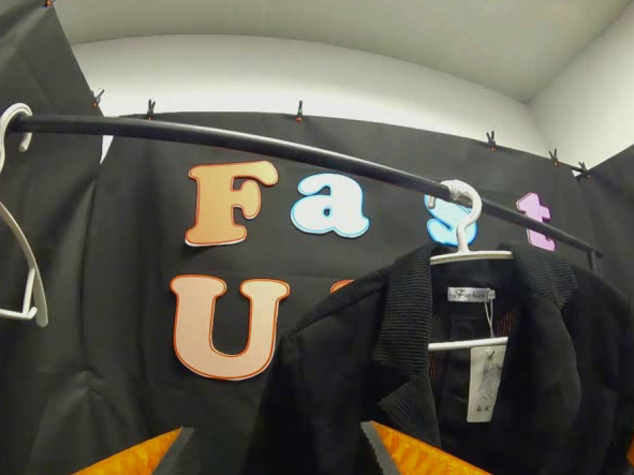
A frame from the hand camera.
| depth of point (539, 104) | 195.6 cm |
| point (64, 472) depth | 48.2 cm |
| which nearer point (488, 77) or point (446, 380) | Point (446, 380) |
